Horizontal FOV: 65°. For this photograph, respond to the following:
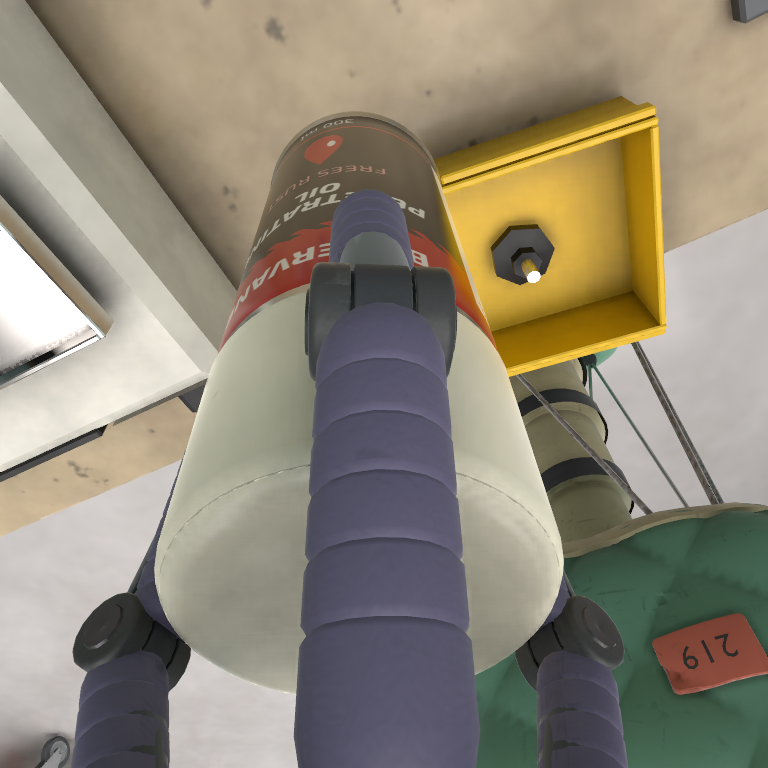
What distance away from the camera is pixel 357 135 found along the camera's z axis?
19.1 cm

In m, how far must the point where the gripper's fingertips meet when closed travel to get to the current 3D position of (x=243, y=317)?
0.032

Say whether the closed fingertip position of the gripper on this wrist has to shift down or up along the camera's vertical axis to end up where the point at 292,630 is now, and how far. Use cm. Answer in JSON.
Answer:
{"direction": "down", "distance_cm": 3.2}

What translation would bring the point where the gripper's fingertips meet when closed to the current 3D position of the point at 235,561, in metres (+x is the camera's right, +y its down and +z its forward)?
(-0.016, 0.018, -0.046)

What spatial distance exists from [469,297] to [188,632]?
0.083 m

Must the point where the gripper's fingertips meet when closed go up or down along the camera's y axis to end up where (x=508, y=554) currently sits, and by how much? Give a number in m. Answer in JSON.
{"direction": "down", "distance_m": 0.018}

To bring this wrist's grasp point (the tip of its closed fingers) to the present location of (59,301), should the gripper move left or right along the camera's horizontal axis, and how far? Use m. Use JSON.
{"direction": "left", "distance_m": 0.146}

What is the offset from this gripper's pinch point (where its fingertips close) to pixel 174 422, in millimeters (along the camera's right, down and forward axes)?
(-156, 23, 333)

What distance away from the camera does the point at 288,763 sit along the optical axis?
2.804 metres

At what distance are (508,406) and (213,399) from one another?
49 mm

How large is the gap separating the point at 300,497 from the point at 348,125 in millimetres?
159

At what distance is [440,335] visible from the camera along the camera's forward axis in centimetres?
6.5

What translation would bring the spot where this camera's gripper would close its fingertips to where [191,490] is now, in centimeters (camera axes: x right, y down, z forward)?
(-2.1, 0.8, -4.8)

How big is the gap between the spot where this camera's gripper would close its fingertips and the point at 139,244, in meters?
0.219

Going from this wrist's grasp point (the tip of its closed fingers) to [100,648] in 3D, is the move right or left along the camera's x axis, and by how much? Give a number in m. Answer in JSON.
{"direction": "left", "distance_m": 0.043}

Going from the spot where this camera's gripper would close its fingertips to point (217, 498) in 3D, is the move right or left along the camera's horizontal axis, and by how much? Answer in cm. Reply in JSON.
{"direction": "left", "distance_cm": 1.7}

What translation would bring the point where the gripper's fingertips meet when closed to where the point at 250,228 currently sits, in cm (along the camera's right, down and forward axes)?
(-7.8, -10.3, 24.3)

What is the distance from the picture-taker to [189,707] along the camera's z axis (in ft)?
8.034

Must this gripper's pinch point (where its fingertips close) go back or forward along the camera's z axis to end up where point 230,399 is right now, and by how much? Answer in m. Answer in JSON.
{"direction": "back", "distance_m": 0.037}

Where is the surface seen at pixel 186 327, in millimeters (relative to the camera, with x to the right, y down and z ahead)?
(-104, -30, 318)
